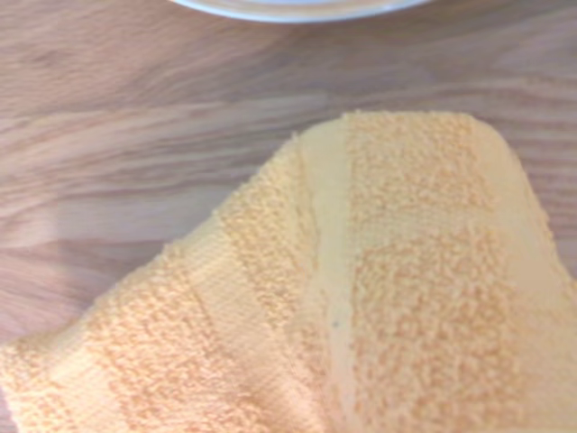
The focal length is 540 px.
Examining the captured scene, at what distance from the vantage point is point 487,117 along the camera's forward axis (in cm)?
17.4

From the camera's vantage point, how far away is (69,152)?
212 millimetres

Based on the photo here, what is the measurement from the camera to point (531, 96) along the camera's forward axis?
0.171 metres

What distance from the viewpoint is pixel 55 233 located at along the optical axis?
0.213m

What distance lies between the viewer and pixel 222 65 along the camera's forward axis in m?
0.196

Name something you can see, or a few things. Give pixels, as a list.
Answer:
- towel [387, 298]

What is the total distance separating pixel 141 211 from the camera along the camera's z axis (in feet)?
0.667

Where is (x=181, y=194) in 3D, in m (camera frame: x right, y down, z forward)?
(-0.042, -0.009, 0.199)

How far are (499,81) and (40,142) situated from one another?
171 mm

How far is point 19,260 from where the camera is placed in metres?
0.216

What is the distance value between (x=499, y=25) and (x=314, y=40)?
60 mm

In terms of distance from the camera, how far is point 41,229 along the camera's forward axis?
0.704ft

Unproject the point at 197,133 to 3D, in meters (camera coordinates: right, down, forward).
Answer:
(-0.036, -0.031, 0.198)

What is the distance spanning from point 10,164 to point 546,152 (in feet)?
0.652

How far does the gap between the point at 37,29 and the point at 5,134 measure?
0.044 m
